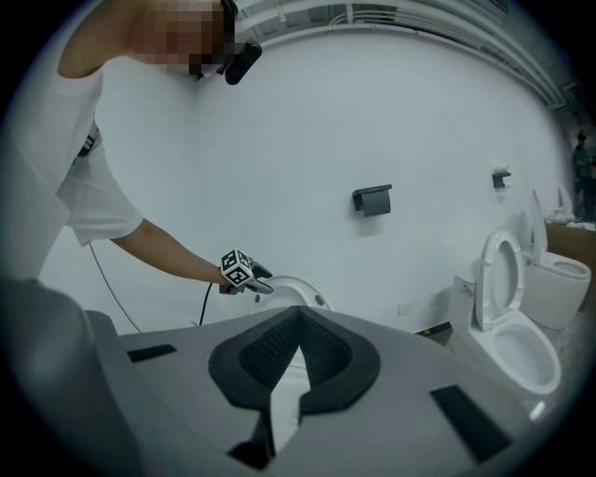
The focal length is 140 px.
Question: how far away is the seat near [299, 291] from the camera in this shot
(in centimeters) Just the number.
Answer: 51.9

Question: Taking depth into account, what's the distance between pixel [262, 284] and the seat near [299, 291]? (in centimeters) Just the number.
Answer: 14.5

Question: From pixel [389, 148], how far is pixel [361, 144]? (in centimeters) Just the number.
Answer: 16.4

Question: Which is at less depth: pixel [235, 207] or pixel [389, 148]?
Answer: pixel [389, 148]

